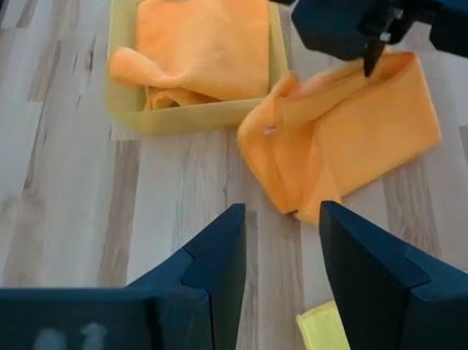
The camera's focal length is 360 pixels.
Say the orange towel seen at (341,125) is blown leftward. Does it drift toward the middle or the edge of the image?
The middle.

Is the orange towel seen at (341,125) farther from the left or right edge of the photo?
Left.

